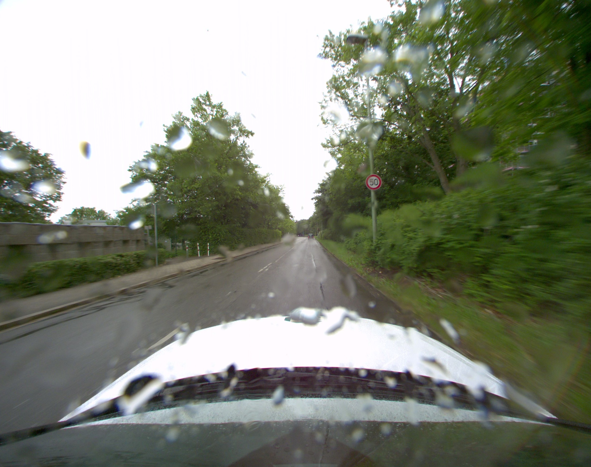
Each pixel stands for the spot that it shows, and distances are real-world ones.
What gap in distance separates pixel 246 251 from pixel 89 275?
13.4 metres

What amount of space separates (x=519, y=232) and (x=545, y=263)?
46 centimetres

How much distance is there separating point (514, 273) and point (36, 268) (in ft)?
36.2

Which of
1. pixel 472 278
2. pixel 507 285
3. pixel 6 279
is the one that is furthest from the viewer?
pixel 6 279

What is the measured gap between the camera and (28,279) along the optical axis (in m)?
6.04

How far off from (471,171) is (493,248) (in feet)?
54.0

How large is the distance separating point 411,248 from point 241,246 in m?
20.9

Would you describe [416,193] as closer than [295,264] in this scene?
No

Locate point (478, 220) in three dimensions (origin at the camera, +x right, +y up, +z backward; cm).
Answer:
(308, 20, -380)

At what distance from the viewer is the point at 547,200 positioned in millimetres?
3206

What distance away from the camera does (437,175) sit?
50.8 ft

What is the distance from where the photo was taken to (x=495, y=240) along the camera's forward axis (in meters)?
3.67

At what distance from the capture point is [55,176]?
923 inches

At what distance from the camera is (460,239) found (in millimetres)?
4113

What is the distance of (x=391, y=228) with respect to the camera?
762 cm

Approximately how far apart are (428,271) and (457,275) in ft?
2.63

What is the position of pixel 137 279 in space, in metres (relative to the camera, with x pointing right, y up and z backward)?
(-5.86, -1.70, -8.00)

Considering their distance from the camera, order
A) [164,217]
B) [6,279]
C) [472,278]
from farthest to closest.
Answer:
[164,217] > [6,279] > [472,278]

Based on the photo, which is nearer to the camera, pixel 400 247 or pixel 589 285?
pixel 589 285

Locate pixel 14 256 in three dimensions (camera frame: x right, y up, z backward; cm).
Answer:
(-852, -73, -661)

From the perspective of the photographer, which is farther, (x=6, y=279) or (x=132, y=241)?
(x=132, y=241)

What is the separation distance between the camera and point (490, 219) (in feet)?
12.1

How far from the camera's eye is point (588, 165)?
2.64 meters
